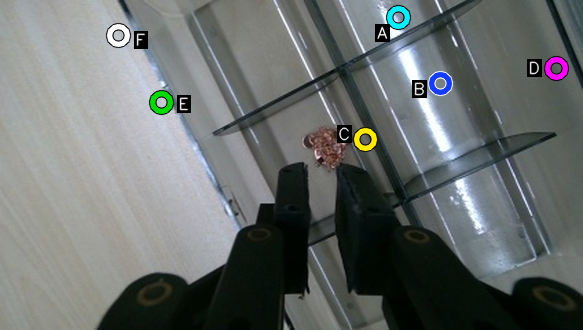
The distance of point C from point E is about 10.3 cm.
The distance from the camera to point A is 13.3 cm.
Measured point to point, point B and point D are 4.8 cm apart.
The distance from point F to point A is 13.5 cm.
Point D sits 12.9 cm from the camera.
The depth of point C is 14.2 cm.
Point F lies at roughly 14.9 cm from the camera.
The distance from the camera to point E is 15.1 cm.
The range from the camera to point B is 13.5 cm.
